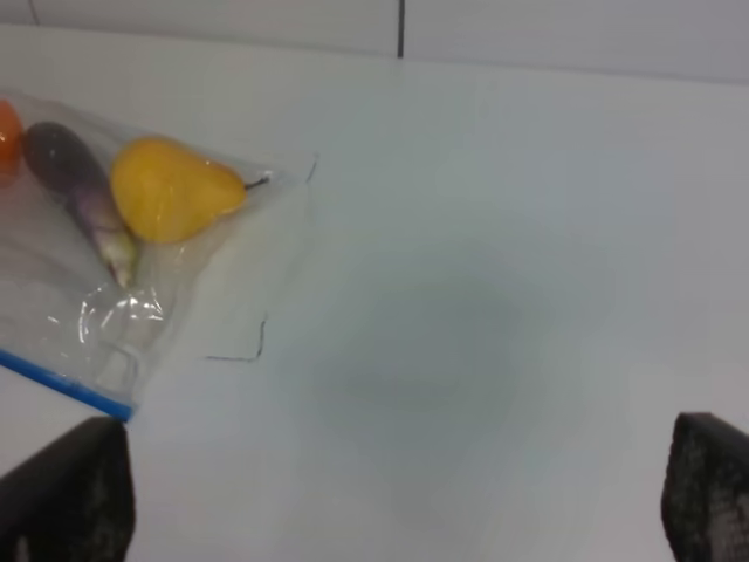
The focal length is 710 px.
Which way should I jog the tool to line it up with the yellow fruit at 170,190, left or right?
Answer:
left
Which way should I jog the tool to line it up with the blue zip strip at 25,368, left or right?
Answer:
left
Would the hand remain short of the yellow fruit at 170,190 following a 90 centimetres forward move along its axis?
Answer:
nope
After a 60 centimetres push forward along its pointing axis, is the end effector still shy of the blue zip strip at 25,368?
Answer:
nope
